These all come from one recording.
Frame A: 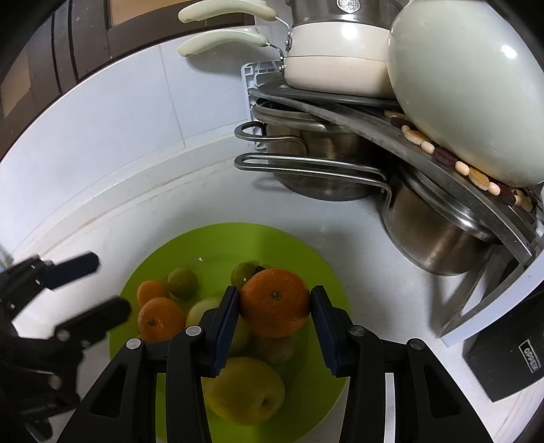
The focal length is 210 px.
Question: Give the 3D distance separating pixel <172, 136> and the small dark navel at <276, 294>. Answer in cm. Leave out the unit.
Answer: 33

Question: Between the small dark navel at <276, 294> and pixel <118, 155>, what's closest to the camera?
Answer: small dark navel at <276, 294>

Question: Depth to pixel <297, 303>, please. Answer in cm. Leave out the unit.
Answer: 11

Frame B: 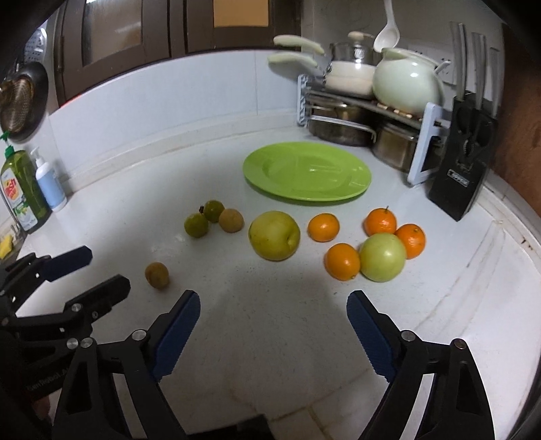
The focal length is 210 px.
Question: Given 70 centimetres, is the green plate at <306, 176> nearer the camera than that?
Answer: Yes.

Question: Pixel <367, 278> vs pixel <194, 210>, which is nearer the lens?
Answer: pixel <367, 278>

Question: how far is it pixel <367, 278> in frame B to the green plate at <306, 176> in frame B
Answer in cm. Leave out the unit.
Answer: 21

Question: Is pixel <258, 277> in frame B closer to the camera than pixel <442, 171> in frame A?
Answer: No.

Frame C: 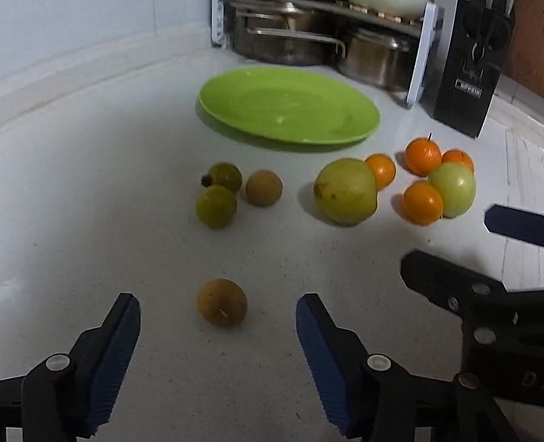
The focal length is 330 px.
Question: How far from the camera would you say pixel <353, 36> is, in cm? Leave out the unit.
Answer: 47

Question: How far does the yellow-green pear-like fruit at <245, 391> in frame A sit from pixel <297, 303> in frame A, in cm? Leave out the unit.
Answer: 6

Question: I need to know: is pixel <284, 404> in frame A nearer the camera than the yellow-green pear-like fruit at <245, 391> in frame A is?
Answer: No.

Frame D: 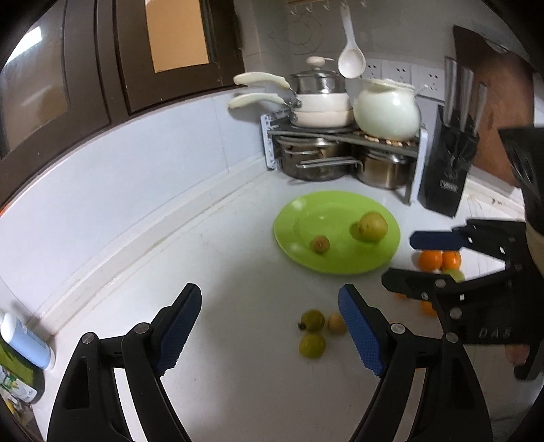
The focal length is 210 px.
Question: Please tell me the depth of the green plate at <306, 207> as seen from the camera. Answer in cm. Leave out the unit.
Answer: 41

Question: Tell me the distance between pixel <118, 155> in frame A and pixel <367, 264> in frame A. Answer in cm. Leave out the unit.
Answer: 40

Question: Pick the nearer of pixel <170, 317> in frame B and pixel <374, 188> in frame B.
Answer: pixel <170, 317> in frame B

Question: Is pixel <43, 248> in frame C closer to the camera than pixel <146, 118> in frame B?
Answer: Yes.

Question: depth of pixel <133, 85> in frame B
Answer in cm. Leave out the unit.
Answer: 32

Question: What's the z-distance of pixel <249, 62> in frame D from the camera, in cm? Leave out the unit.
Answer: 45

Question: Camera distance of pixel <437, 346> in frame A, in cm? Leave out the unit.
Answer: 13

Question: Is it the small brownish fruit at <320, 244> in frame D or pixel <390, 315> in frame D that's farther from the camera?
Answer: small brownish fruit at <320, 244> in frame D

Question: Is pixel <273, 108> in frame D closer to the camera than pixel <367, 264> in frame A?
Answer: No.

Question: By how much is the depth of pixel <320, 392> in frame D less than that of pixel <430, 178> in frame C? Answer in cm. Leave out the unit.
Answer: 11

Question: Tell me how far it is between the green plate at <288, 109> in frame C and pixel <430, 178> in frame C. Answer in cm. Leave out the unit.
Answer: 19

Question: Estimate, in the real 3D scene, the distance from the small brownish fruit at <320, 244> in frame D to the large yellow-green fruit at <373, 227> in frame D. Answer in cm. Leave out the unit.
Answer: 9

